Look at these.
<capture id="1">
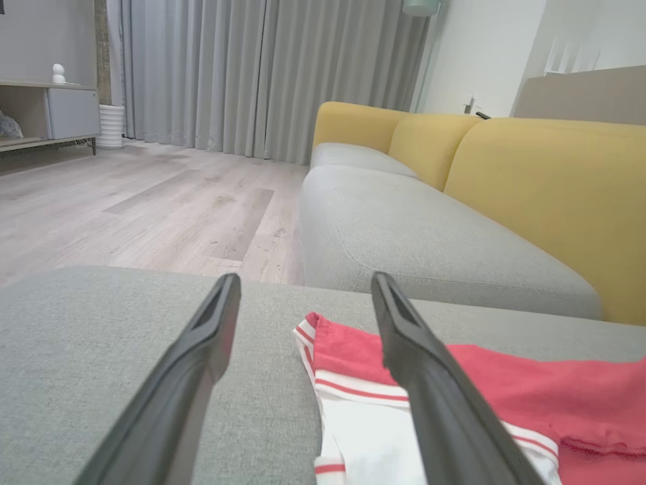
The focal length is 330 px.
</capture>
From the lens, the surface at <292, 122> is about 3500 mm away.
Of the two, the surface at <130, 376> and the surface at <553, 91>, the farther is the surface at <553, 91>.
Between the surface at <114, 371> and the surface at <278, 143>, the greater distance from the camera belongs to the surface at <278, 143>.
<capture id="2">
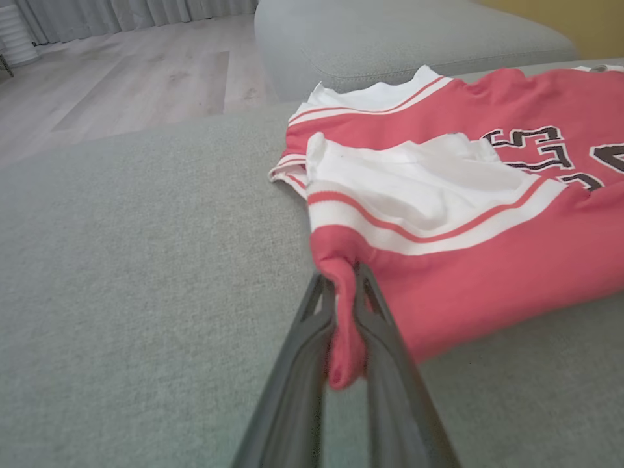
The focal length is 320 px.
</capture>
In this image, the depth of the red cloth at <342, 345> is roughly 77 mm.
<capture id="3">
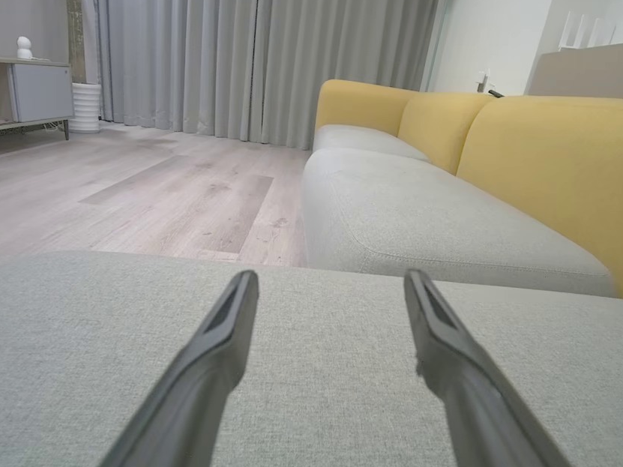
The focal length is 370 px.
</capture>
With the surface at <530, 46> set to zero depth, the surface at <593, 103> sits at -777 mm.
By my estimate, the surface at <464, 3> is 2645 mm from the camera.
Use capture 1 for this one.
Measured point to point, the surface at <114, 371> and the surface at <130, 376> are 14 mm apart.
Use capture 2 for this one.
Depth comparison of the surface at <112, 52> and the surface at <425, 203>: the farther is the surface at <112, 52>.
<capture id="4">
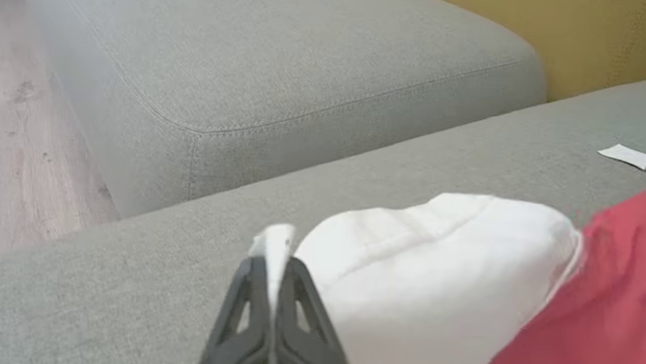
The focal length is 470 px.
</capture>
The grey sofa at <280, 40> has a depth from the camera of 565 mm.
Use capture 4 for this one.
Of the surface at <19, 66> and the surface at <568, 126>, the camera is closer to the surface at <568, 126>.
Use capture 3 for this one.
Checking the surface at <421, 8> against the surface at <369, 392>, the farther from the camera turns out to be the surface at <421, 8>.
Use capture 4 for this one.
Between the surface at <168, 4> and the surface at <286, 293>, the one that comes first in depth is the surface at <286, 293>.
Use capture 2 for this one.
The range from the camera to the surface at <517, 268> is 126 mm.
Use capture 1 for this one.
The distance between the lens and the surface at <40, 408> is 193 mm.
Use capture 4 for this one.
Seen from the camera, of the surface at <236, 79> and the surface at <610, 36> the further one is the surface at <610, 36>.
